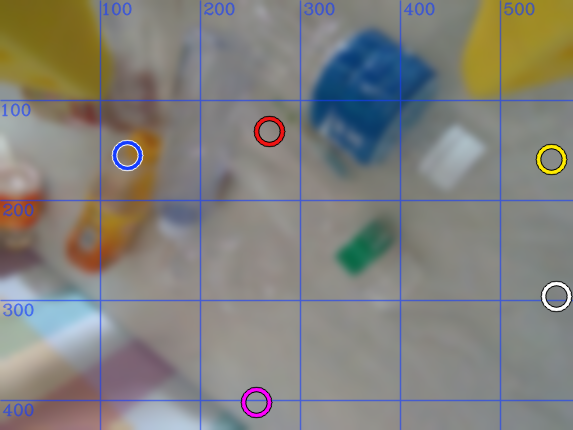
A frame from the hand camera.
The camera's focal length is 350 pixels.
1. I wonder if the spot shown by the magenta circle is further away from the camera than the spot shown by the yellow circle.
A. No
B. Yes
B.
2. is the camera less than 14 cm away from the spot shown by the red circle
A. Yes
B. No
B.
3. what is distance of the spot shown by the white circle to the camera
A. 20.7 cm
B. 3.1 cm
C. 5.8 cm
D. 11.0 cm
A.
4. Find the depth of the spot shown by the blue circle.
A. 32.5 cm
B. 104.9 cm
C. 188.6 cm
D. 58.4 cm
A.
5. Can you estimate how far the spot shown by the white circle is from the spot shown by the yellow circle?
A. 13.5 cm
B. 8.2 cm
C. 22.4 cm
B.
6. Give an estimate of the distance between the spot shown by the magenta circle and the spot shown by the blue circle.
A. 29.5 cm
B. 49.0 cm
A.
